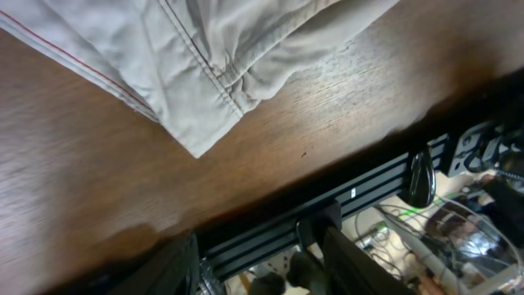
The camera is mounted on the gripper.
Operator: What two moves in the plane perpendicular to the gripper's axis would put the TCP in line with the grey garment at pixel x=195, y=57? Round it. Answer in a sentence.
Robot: The sideways and vertical offset from the gripper's axis to the grey garment at pixel x=195, y=57 is 3 centimetres left and 5 centimetres up.
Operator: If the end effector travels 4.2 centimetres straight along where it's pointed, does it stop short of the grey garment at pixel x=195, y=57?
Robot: Yes.
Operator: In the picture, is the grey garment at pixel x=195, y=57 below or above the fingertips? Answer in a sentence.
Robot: The grey garment at pixel x=195, y=57 appears above the fingertips in the picture.
